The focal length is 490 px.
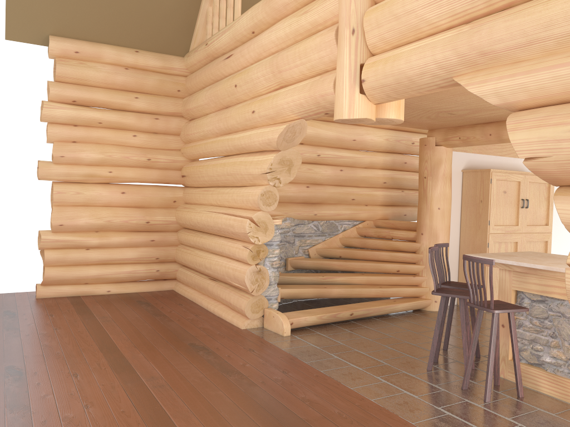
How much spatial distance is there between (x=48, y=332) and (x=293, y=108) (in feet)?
13.8

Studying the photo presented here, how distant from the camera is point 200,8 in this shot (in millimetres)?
8747

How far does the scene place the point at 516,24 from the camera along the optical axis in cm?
322

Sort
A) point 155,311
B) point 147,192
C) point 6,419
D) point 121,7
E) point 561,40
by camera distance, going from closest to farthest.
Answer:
1. point 561,40
2. point 6,419
3. point 155,311
4. point 121,7
5. point 147,192

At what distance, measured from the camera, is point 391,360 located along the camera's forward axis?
18.5 feet

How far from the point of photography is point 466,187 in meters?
8.66

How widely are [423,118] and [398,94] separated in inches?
118

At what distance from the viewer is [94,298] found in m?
8.42

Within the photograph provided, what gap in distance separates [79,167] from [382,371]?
6.11 metres

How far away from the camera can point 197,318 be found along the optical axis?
23.8ft

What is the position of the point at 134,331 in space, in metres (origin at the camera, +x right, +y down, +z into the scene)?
(-1.97, 1.55, 6.47)

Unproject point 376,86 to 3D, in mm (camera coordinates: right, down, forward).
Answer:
(831, -1155, 4483)

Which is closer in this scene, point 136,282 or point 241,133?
point 241,133

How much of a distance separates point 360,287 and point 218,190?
2.76 metres

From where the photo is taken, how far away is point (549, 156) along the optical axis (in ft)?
9.79

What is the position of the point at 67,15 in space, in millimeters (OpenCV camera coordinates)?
(-3547, -3229, 8055)

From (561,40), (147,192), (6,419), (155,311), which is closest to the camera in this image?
(561,40)

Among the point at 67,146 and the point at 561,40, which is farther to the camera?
the point at 67,146

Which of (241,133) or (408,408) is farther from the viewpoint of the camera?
(241,133)

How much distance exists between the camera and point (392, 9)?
14.0 ft

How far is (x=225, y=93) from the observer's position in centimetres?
747

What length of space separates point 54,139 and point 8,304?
2.76 meters

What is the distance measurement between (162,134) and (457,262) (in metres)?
5.85
